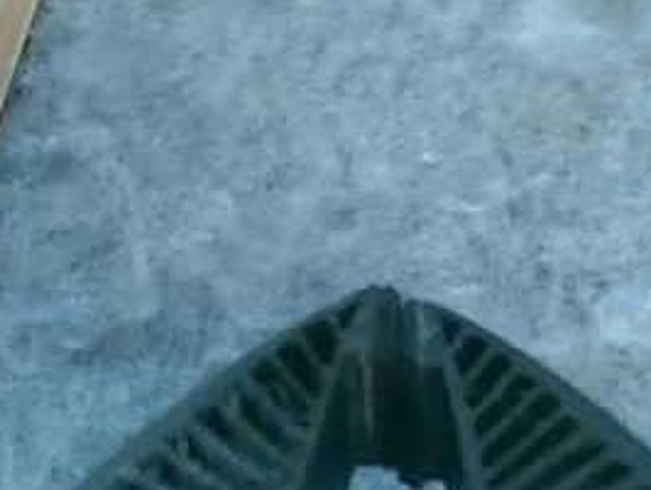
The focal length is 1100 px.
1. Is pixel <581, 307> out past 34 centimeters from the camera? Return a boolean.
False
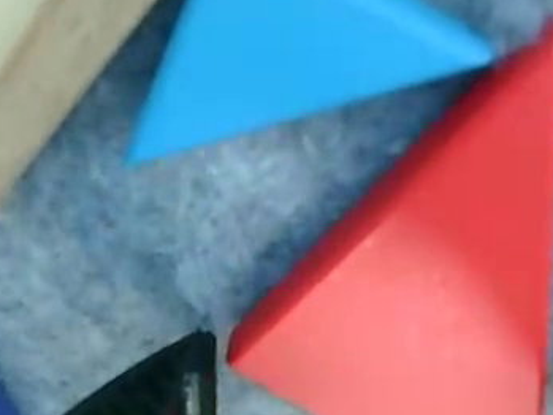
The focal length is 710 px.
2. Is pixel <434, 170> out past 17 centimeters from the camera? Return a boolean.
False
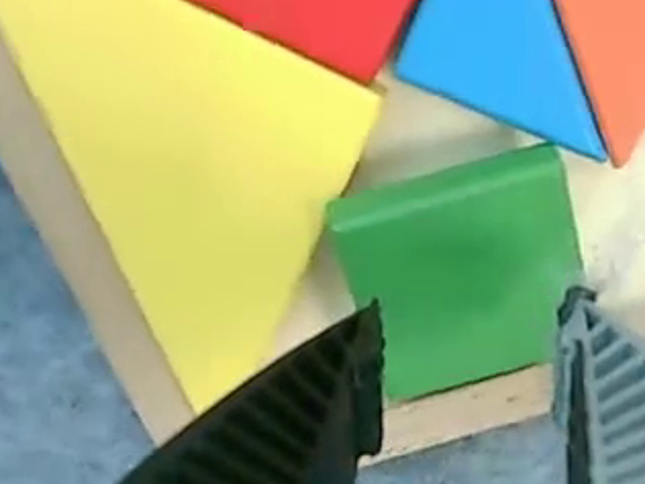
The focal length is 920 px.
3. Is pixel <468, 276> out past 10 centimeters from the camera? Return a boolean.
True
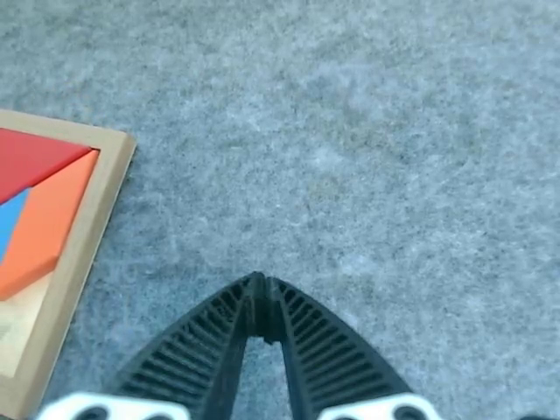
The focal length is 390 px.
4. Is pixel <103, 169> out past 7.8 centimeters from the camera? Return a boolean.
True
